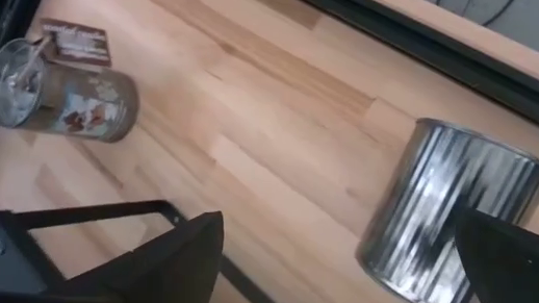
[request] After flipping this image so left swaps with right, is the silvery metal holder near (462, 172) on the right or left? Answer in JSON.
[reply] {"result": "left"}
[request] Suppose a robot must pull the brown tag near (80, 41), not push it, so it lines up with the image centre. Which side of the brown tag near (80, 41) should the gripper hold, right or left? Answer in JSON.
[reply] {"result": "right"}
